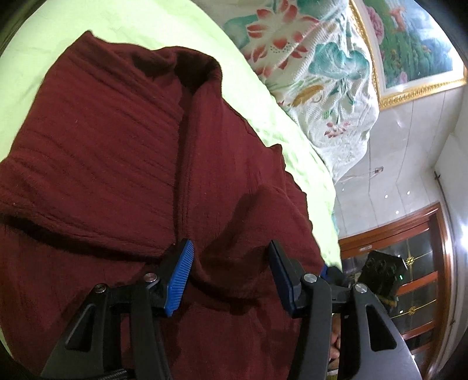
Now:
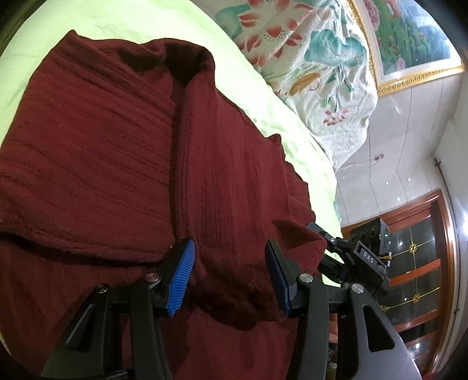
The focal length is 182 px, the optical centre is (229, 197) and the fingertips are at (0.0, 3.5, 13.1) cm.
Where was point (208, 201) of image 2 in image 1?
[209, 204]
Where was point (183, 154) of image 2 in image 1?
[188, 158]
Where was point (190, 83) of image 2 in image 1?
[198, 91]
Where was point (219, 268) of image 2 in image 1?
[217, 268]
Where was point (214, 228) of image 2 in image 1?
[214, 230]
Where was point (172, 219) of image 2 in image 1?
[174, 218]
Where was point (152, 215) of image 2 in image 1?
[156, 213]
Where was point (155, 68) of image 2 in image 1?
[165, 74]
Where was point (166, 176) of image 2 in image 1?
[172, 178]
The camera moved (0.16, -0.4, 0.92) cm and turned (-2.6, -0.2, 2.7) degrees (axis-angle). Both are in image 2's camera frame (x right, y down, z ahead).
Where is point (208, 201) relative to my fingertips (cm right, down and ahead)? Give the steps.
Same point in image 1: (209, 204)
Lens distortion: small
With the camera's turn undone = (209, 204) rotated by (2.6, 0.2, -2.7) degrees = (210, 197)
Parallax in y = 197 - 201 = -4 px, too small to triangulate
Depth by eye ~ 14.0 cm
Right of the camera = (x - centre x) * depth / focal length = (208 - 229) * 14.0 / 182 = -1.6 cm
Down from the camera = (y - centre y) * depth / focal length = (201 - 197) * 14.0 / 182 = 0.3 cm
From the fingertips = (right, down, depth) - fingertips = (-1.6, 0.3, 14.0) - (0.0, 3.5, 13.1) = (-1.6, -3.2, 0.9) cm
Would the fingertips close on that exact spot? no
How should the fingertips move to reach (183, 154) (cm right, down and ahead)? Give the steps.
Same point in image 1: (188, 158)
Lens distortion: small
With the camera's turn undone = (188, 158) rotated by (2.6, 0.2, -2.7) degrees = (186, 151)
Parallax in x = 186 - 183 = 3 px, too small to triangulate
Depth by eye ~ 13.5 cm
Right of the camera ~ -3.6 cm
Down from the camera ~ -3.3 cm
From the fingertips = (right, down, depth) - fingertips = (-3.6, -3.3, 13.5) - (0.0, 3.5, 13.1) = (-3.6, -6.8, 0.4) cm
Would the fingertips close on that exact spot? no
